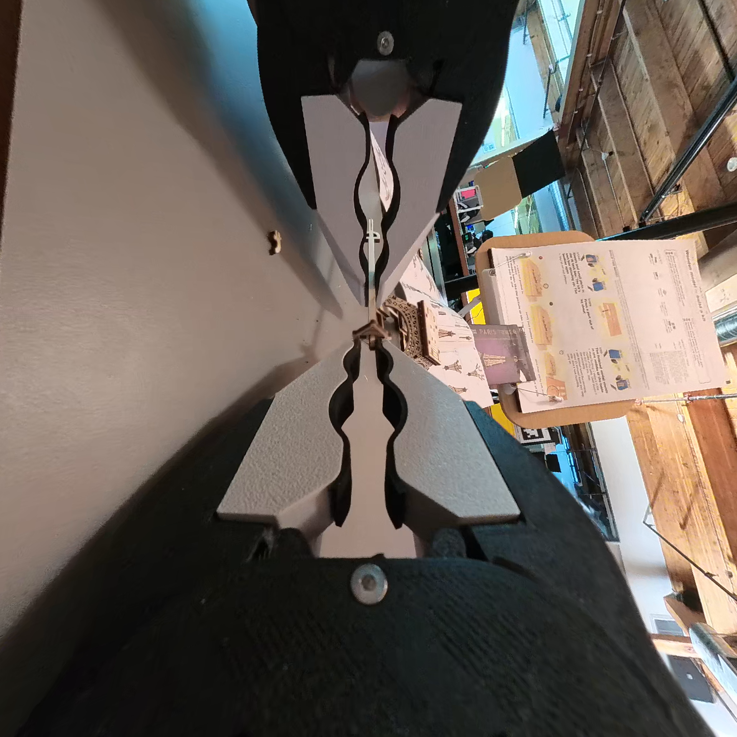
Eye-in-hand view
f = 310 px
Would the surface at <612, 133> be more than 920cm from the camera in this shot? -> No.
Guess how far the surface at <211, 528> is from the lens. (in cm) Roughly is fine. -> Looks like 6cm.
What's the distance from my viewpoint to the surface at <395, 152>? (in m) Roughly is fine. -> About 0.13m from the camera.
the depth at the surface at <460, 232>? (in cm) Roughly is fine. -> 187cm or so.
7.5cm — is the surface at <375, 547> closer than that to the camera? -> No.
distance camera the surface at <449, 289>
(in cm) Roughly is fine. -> 102cm from the camera.
